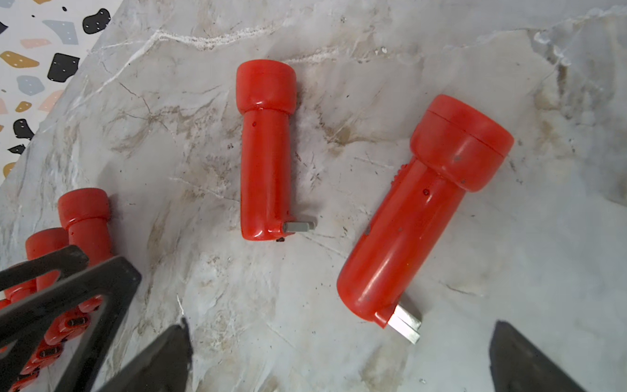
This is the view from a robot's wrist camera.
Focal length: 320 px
Estimate the true distance between the surface at (235, 274) and the surface at (100, 48). Give it in cm. 40.0 centimetres
In this image, which is closer: the surface at (235, 274) or the surface at (490, 71)? the surface at (490, 71)
depth from camera for the surface at (291, 204)
Give it in cm. 25.0 centimetres
I want the depth gap: how far behind the surface at (562, 351) is the surface at (124, 179)? Give it in cm. 24.1 centimetres
how far away is the surface at (490, 71) from the surface at (401, 109)
Give it in cm. 5.7 centimetres
How much is the distance from the surface at (124, 179) to the surface at (291, 204)? Give it in cm. 25.0 centimetres
How far off is the surface at (100, 48) from whoever took this picture? Give it in cm. 46.3 centimetres
10 centimetres: is the surface at (401, 109) farther than that from the camera? yes
